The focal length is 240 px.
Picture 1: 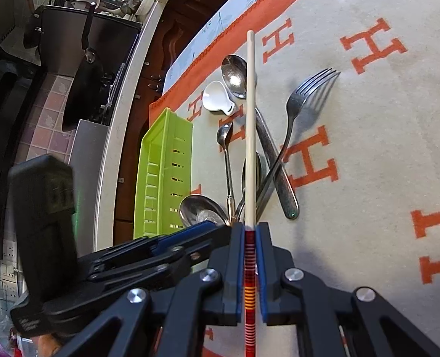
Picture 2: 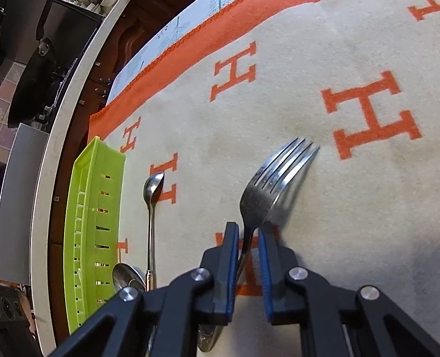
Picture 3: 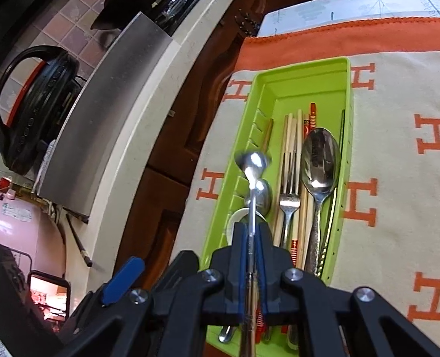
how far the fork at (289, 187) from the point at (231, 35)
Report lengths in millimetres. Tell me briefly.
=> It's about 382 millimetres.
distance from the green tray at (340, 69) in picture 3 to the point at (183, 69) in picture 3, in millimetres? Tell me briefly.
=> 241 millimetres
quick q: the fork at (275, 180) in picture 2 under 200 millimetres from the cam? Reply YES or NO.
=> YES.
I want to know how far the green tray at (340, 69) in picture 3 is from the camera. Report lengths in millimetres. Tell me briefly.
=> That's 198 millimetres.
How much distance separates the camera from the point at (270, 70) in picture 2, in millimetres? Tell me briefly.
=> It's about 150 millimetres away.
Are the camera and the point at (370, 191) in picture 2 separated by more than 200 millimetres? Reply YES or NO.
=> NO.
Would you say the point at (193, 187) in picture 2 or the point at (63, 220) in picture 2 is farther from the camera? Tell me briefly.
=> The point at (63, 220) in picture 2, I'd say.
